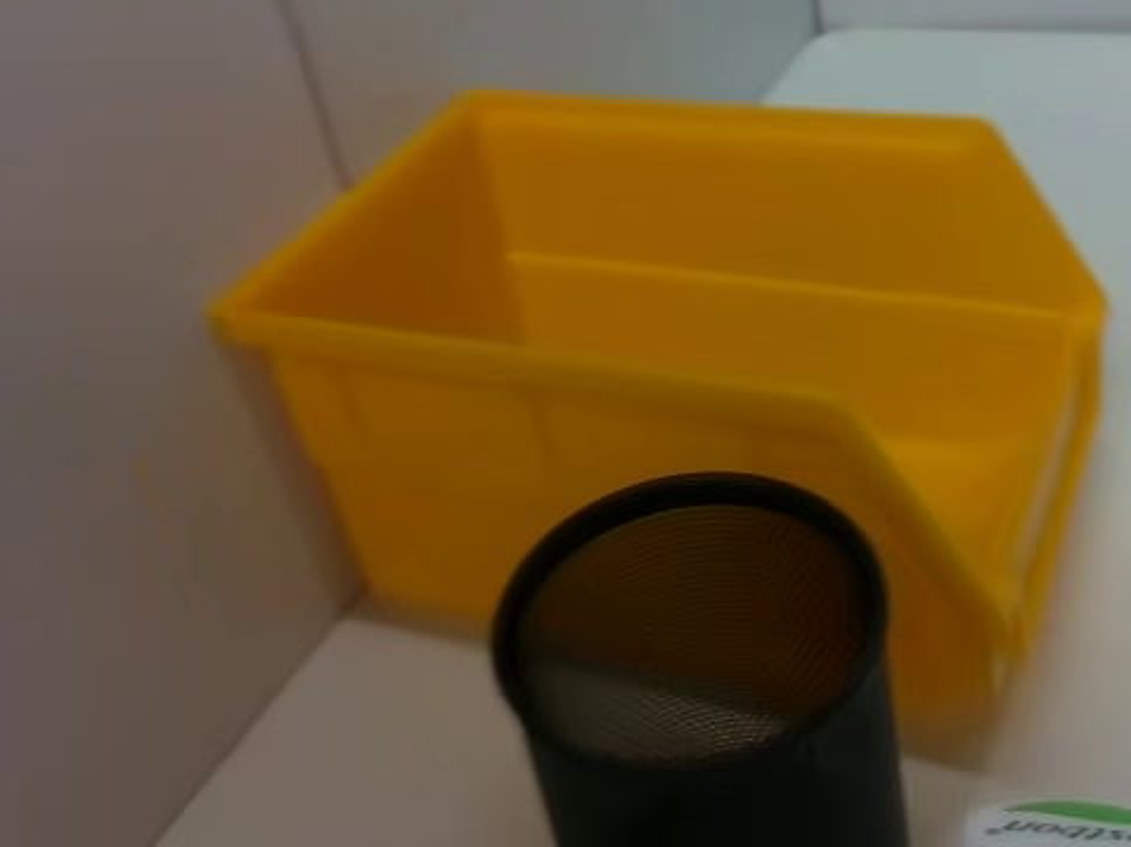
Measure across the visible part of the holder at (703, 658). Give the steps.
Physical size: about 8.0 cm
Edge pixels: (493, 660), (888, 660)
Size in the image = 888 - 493 = 395 px
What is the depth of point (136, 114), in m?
0.36
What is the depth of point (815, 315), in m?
0.47
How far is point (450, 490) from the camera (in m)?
0.41
